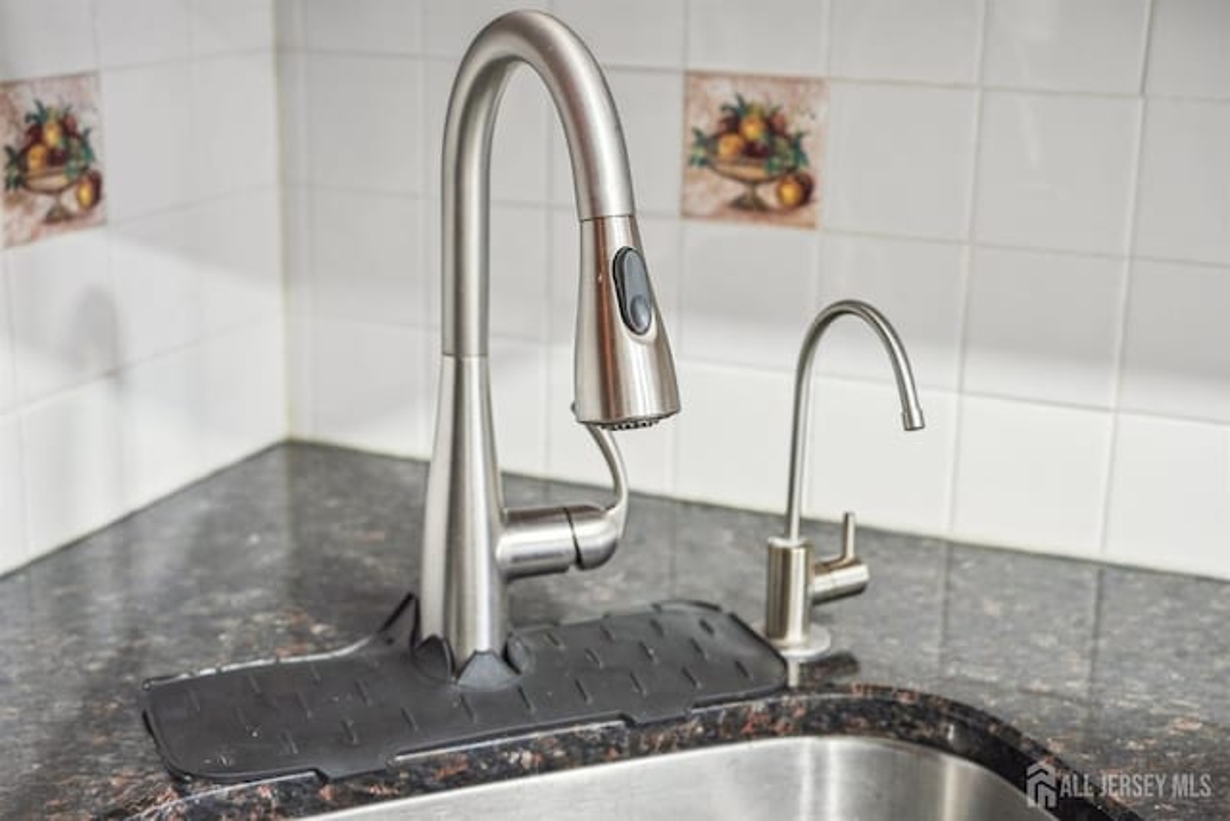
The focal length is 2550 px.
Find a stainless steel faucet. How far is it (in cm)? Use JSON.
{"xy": [598, 352], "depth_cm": 136.6}
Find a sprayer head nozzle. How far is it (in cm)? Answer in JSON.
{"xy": [619, 333], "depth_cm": 136.2}
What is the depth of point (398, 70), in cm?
185.5
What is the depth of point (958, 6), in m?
1.683
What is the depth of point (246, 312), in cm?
190.8
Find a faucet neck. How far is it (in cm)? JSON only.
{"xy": [477, 147], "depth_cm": 146.2}
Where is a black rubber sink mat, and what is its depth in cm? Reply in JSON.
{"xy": [439, 706], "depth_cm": 150.5}
